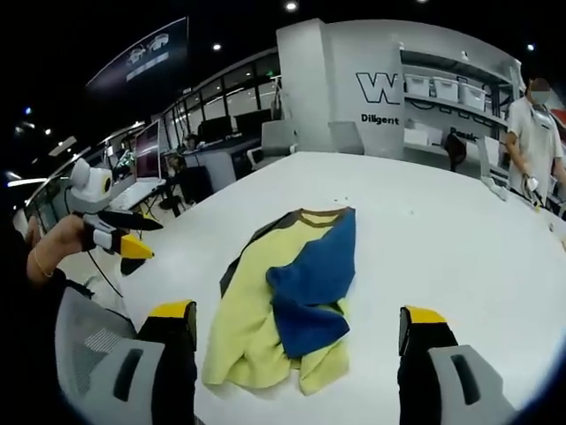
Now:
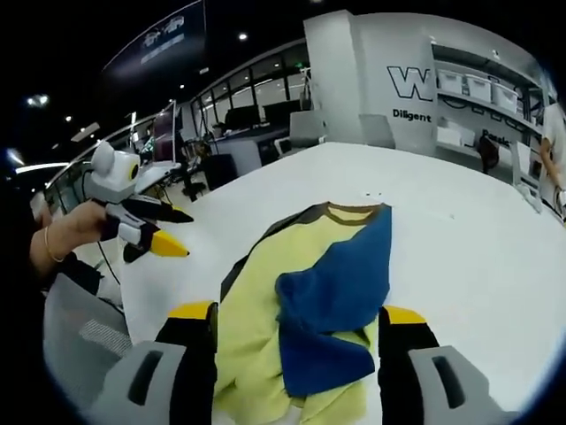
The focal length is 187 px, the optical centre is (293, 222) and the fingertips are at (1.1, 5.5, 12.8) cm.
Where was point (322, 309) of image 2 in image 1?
[304, 290]
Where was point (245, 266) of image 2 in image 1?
[238, 266]
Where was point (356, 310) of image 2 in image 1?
[330, 289]
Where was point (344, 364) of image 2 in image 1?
[327, 328]
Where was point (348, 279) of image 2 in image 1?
[321, 267]
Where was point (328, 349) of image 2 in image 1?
[314, 318]
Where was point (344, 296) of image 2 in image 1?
[320, 279]
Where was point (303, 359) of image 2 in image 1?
[296, 328]
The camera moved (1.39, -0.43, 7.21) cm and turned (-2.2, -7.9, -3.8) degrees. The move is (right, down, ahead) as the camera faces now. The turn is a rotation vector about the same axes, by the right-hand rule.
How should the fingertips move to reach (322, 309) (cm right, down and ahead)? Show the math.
Match in image 1: (304, 290)
Lens distortion: too large to triangulate
Estimated depth ≈ 19.8 cm
Right of the camera ≈ 3.4 cm
Down from the camera ≈ 10.1 cm
Offset = (right, down, depth) − fingertips = (3.4, 10.1, 19.8) − (1.1, 5.5, 12.8) = (2.3, 4.6, 7.0) cm
Is that point where the fingertips would close? no
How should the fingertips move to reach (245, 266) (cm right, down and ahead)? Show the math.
Match in image 1: (238, 266)
Lens distortion: too large to triangulate
Estimated depth ≈ 28.7 cm
Right of the camera ≈ -7.7 cm
Down from the camera ≈ 7.0 cm
Offset = (right, down, depth) − fingertips = (-7.7, 7.0, 28.7) − (1.1, 5.5, 12.8) = (-8.8, 1.5, 15.9) cm
Is that point where the fingertips would close? no
